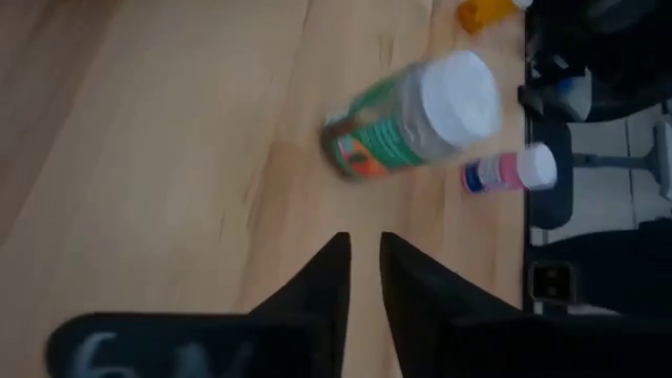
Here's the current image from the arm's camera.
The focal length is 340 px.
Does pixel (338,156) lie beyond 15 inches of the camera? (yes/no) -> no
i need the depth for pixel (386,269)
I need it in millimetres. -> 96 millimetres
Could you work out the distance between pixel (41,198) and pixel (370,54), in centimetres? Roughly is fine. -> 26 centimetres
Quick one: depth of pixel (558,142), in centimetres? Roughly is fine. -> 112 centimetres
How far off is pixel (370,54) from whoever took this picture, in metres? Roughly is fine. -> 0.30 metres
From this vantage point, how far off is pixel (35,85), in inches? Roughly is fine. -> 7 inches
